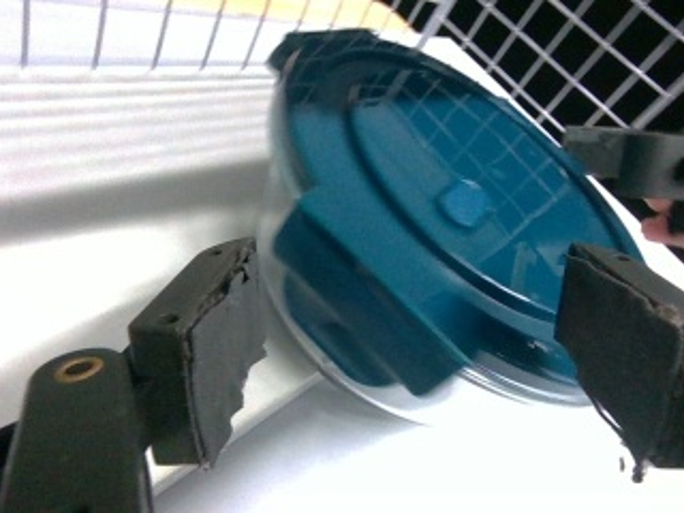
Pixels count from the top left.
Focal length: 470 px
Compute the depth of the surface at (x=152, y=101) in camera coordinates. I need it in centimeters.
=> 20.4
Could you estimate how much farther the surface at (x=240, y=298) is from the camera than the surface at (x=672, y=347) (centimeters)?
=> 2.1
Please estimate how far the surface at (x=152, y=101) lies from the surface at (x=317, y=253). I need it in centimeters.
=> 13.8
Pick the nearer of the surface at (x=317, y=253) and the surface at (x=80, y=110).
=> surface at (x=317, y=253)
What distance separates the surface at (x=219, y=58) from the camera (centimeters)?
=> 25.0
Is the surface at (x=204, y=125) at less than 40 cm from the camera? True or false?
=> True
